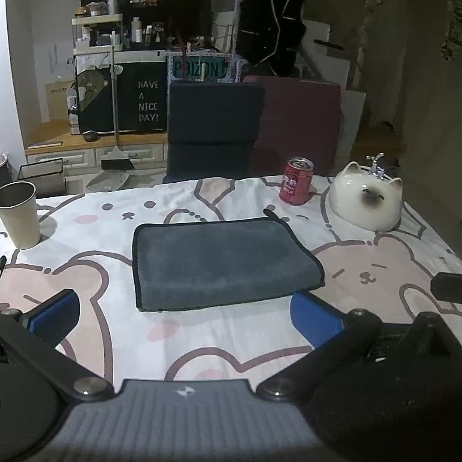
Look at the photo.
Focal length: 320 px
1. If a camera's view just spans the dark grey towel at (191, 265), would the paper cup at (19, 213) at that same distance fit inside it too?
Yes.
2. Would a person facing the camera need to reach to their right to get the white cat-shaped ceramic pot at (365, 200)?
No.
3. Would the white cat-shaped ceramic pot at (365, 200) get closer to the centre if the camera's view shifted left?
No.
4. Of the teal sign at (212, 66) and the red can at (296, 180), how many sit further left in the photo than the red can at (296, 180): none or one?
One.
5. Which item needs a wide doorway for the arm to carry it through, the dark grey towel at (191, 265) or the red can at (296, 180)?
The dark grey towel.
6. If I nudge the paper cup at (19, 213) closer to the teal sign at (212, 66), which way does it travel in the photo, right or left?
Right.
